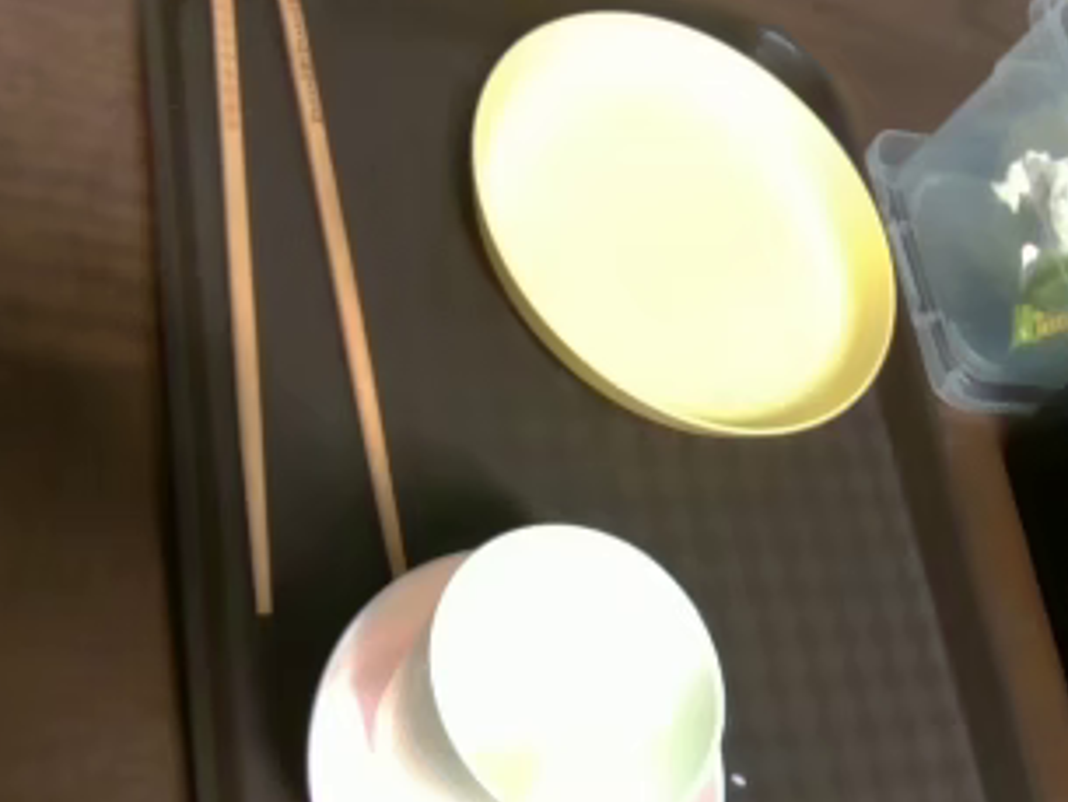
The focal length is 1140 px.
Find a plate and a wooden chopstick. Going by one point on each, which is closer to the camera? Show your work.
Plate: at (681, 215), depth: about 45.0 cm
Wooden chopstick: at (376, 464), depth: about 36.3 cm
Depths: 36.3 < 45.0
Answer: wooden chopstick
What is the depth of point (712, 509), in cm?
41.3
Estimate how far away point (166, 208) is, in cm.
36.2
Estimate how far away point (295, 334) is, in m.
0.37
